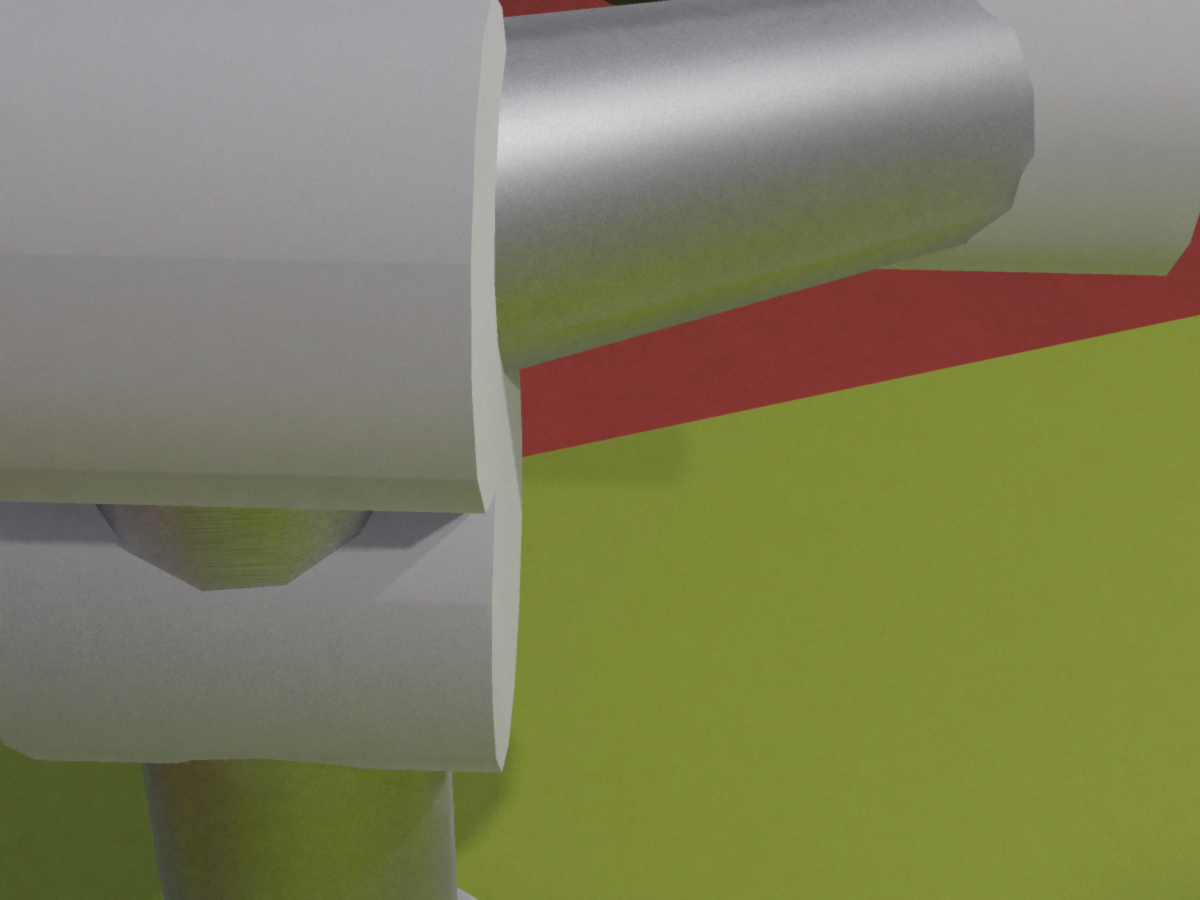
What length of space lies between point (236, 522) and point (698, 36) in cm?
14.7

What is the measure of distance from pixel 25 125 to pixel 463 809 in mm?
365

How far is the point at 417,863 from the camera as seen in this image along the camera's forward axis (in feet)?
1.379

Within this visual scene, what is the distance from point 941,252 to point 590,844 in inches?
9.24

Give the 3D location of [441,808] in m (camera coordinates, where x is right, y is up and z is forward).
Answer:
(-0.038, -0.086, 0.425)

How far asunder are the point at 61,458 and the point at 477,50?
0.329 feet

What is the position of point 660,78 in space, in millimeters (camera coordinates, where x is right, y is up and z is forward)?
(13, 77, 367)

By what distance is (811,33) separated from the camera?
16.04 inches

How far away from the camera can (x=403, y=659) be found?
1.158 feet

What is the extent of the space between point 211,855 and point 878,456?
18.04 inches

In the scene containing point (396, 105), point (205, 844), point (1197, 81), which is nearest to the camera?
point (396, 105)

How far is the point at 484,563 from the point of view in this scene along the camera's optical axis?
34.9 centimetres

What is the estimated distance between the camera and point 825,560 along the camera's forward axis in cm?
72.8

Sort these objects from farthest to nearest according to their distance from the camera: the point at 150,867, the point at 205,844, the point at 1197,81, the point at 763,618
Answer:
the point at 763,618, the point at 150,867, the point at 1197,81, the point at 205,844

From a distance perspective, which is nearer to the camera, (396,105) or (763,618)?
(396,105)

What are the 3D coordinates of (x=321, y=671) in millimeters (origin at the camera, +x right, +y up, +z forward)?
(-56, -45, 354)

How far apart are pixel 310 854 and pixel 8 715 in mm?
76

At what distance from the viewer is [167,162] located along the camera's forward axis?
0.936 feet

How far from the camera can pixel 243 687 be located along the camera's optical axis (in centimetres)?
35.6

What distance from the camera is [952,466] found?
0.790 metres

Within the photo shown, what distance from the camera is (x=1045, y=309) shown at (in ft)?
7.818

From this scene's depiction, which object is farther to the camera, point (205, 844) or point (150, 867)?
point (150, 867)
